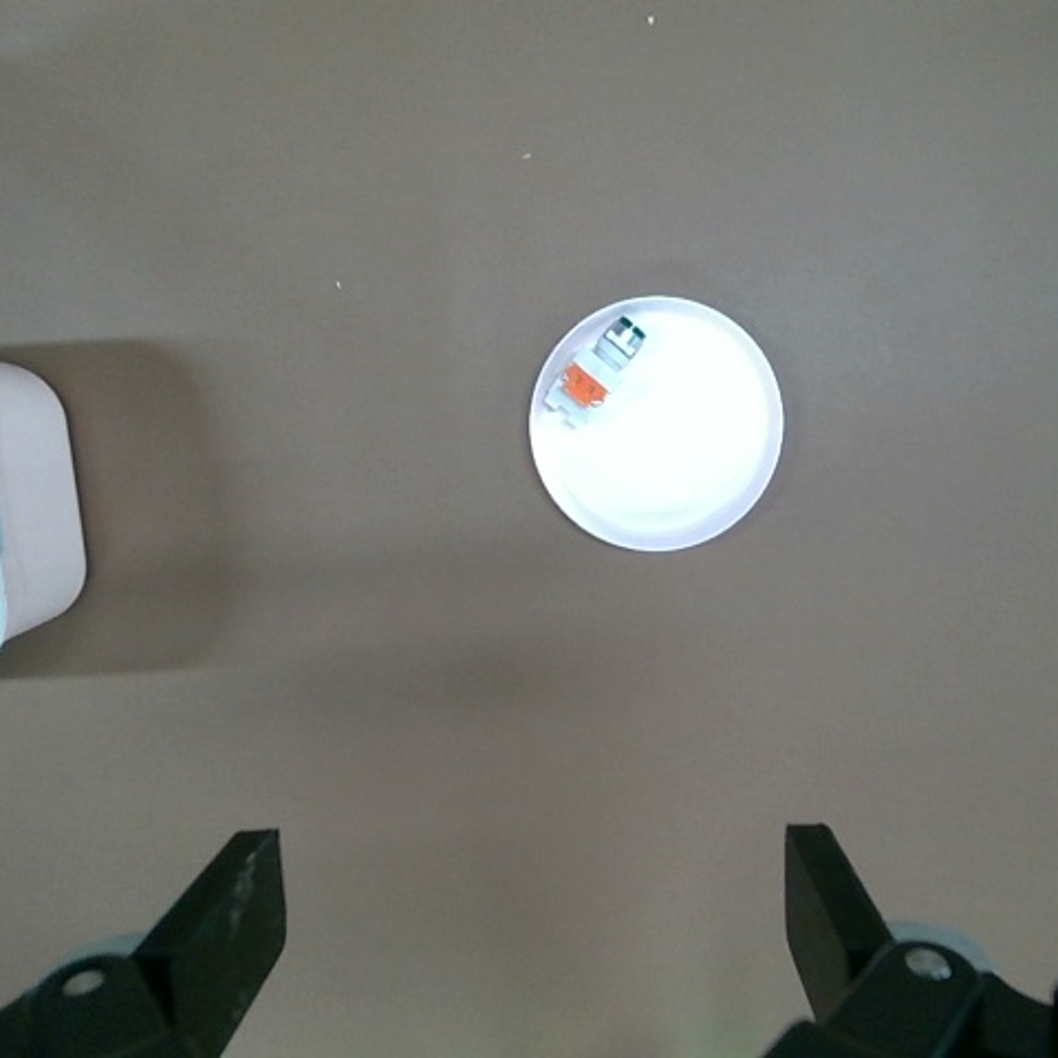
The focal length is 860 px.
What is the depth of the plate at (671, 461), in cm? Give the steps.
True span ≈ 18.3 cm
Opposite edges: (568, 512), (745, 334)
Span in pixels = √((745 - 568)² + (512 - 334)²) = 251 px
Depth = focal length × true span / span in pixels = 860 × 18.3 / 251 = 62.7 cm
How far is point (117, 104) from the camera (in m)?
0.624
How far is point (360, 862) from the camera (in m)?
0.691
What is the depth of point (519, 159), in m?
0.619
